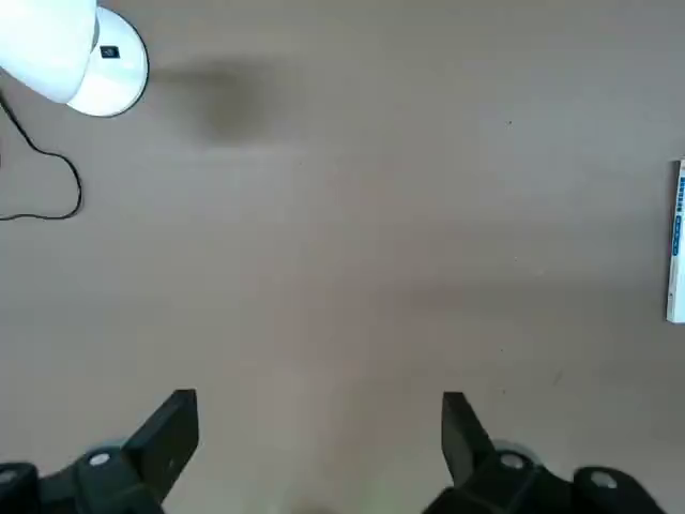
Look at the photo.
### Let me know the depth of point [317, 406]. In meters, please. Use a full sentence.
Along the camera's viewing axis, point [317, 406] is 0.659 meters out.

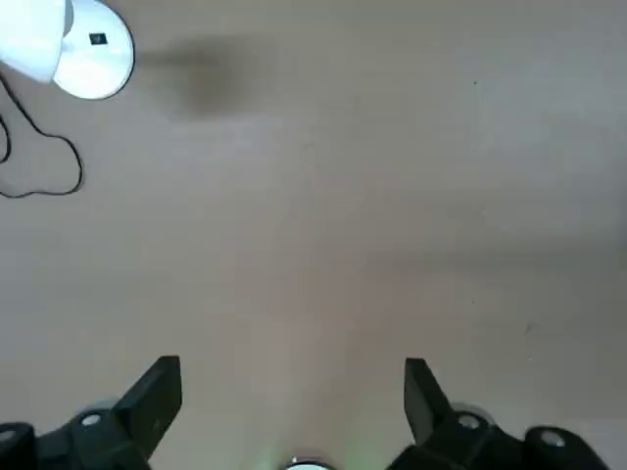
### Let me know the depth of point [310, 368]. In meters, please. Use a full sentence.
Along the camera's viewing axis, point [310, 368] is 0.658 meters out.

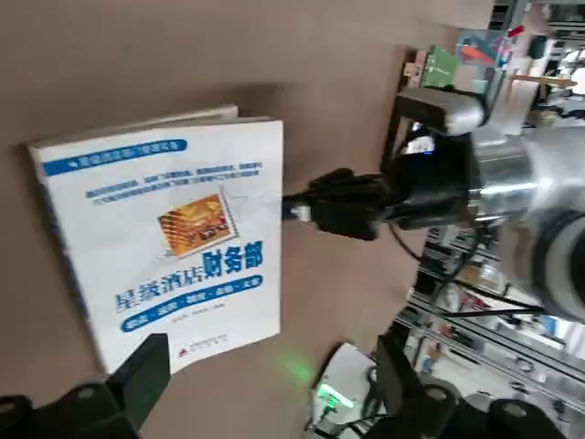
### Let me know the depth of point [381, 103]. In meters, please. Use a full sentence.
Along the camera's viewing axis, point [381, 103] is 0.599 meters out.

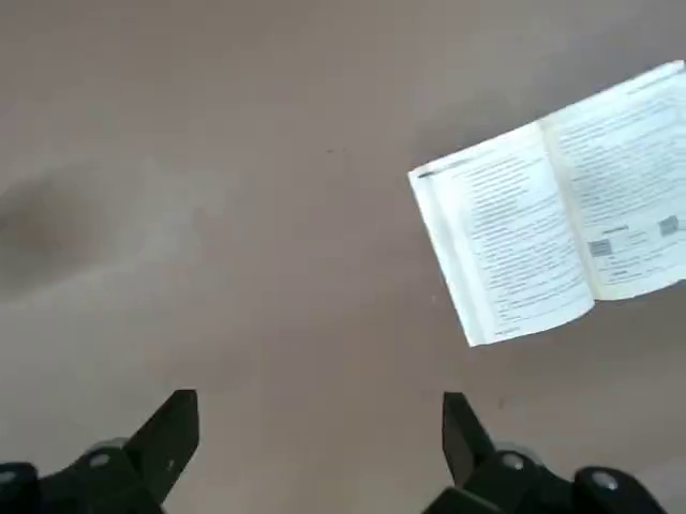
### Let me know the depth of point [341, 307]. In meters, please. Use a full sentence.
Along the camera's viewing axis, point [341, 307] is 0.523 meters out.

